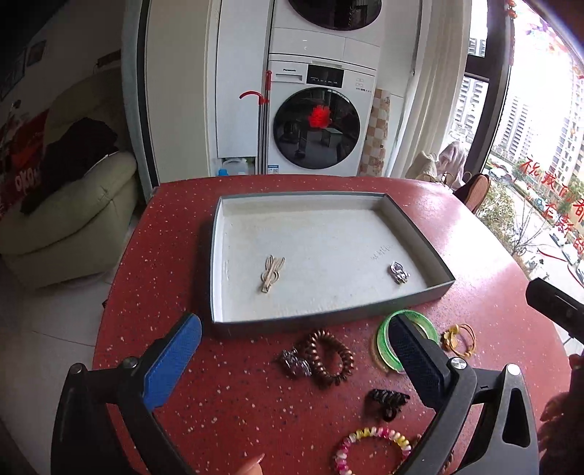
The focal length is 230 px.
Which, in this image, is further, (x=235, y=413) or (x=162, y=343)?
(x=235, y=413)

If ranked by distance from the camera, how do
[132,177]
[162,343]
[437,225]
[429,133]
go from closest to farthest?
[162,343], [437,225], [132,177], [429,133]

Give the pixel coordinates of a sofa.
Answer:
(69, 205)

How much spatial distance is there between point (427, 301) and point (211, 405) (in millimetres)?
276

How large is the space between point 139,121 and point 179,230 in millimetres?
778

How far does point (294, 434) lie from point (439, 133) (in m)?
1.31

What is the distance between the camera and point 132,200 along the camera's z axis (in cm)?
84.0

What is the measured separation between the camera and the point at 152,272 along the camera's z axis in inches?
10.05

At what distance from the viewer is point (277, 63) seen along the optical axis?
0.82 m

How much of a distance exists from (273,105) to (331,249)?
101.3 centimetres

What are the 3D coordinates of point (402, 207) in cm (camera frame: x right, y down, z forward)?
(22.5, -8.8, 42.5)

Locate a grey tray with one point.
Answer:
[219,256]

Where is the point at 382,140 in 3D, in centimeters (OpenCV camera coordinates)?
(56.4, -70.2, 124.7)

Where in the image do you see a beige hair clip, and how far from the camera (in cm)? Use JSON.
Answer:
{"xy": [271, 272], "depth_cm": 26.4}

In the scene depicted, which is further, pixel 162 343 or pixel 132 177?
pixel 132 177

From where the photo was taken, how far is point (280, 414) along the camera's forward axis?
6.15 inches

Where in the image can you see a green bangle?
(383, 344)

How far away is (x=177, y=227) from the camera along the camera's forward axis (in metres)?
0.32

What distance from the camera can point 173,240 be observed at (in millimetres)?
301

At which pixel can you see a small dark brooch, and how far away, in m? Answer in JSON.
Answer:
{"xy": [294, 362], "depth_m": 0.183}

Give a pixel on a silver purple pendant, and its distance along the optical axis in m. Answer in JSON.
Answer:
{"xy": [399, 272], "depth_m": 0.277}

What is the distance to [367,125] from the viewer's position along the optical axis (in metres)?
1.13

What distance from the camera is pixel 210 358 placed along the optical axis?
188 mm
